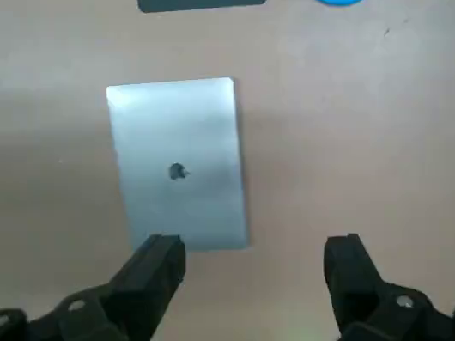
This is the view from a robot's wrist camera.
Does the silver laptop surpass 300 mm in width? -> No.
